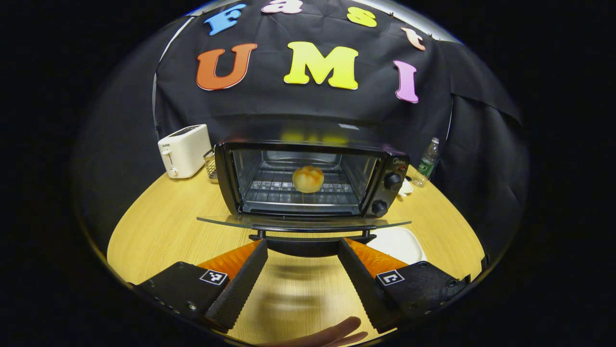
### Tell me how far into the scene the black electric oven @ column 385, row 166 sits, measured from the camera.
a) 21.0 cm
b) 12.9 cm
a

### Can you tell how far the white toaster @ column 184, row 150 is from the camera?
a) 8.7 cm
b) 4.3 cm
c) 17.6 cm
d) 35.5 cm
d

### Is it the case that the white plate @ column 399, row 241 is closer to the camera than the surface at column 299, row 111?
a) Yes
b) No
a

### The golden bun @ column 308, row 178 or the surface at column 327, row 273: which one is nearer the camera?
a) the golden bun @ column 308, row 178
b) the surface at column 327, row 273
b

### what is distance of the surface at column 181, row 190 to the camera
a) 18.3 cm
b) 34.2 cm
b

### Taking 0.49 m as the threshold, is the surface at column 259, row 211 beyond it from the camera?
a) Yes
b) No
b

